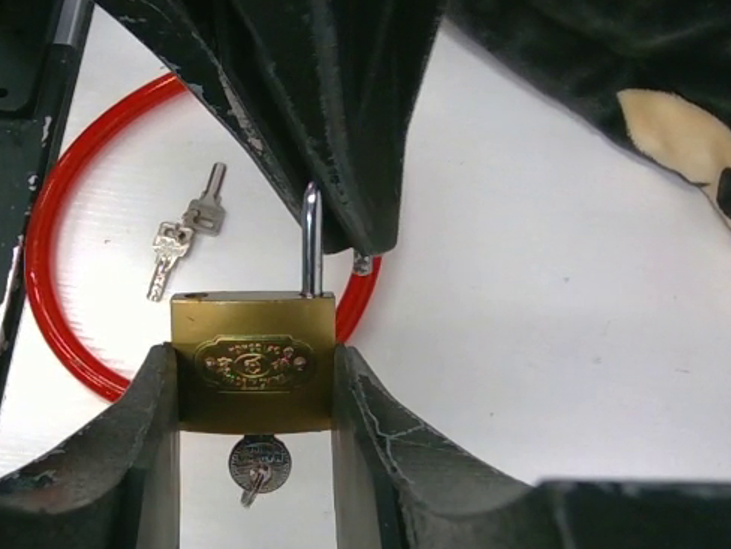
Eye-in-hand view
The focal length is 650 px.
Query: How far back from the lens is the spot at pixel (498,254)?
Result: 0.348 meters
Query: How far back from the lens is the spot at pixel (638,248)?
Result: 0.367 meters
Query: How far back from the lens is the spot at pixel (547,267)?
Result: 0.351 meters
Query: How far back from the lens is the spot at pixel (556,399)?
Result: 0.327 meters
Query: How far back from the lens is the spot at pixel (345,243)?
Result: 0.157 meters
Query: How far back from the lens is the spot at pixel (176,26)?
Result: 0.112 meters
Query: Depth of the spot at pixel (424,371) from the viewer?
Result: 0.318 meters
